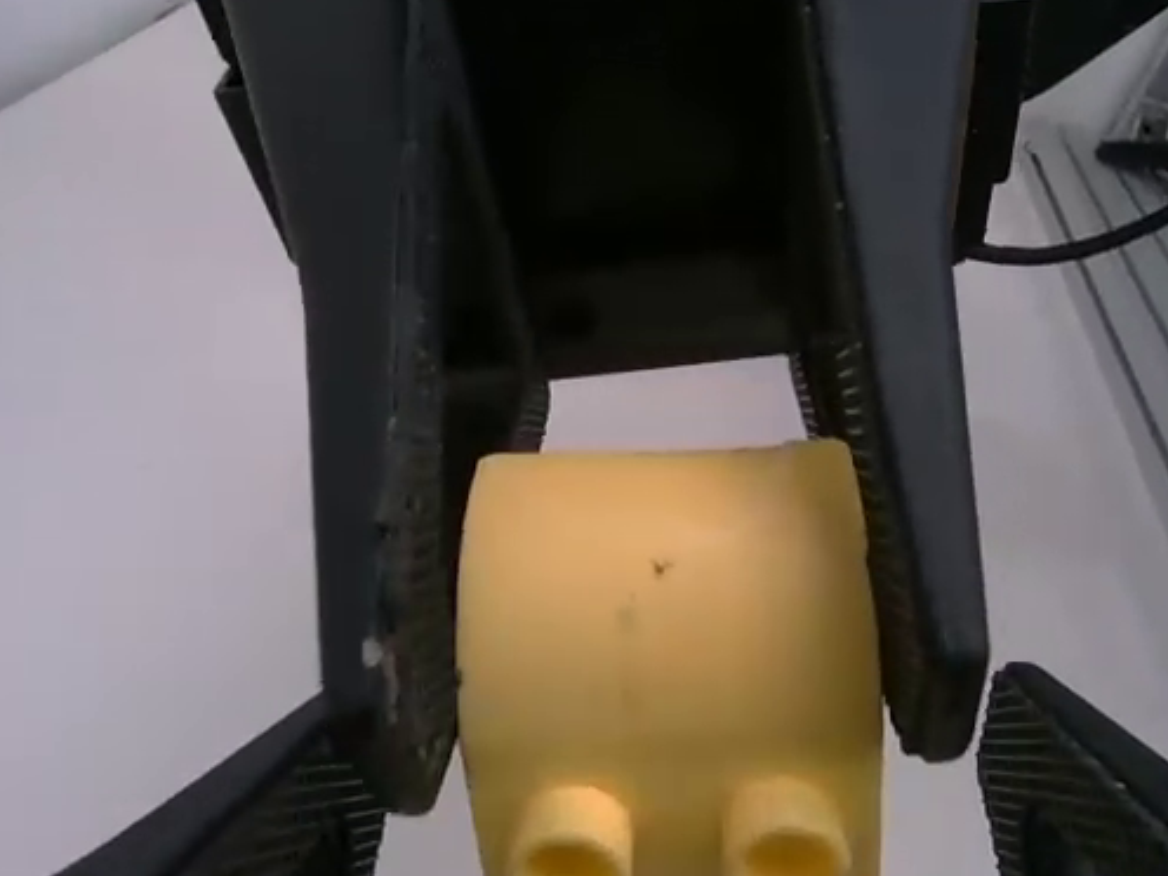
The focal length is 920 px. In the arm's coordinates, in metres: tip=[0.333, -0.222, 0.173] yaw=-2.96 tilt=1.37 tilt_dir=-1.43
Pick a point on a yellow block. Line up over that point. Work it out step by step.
Yellow block: pixel (672, 629)
Going straight down, the gripper lands at: (688, 721)
Error right in the image ≈ -0.006 m
Error up in the image ≈ -0.010 m, after correcting for the viewing angle (in raw pixels, the point is above the landing spot)
Image right, in the arm's axes = (cos(yaw), sin(yaw)) = (cos(-2.96), sin(-2.96)) = (-0.984, -0.181)
Image up, in the arm's axes = (-sin(yaw), cos(yaw)) = (0.181, -0.984)
Move = error right × image right + error up × image up = -0.006 × (-0.984, -0.181) + (-0.010) × (0.181, -0.984) = (0.004, 0.011) m
Goal = tip + move = (0.333, -0.222) + (0.004, 0.011) = (0.337, -0.211) m
Distance to move = √(0.004² + 0.011²) = 0.012 m
Lined up before the move (within 0.02 m)? 0.012 < 0.02, so yes
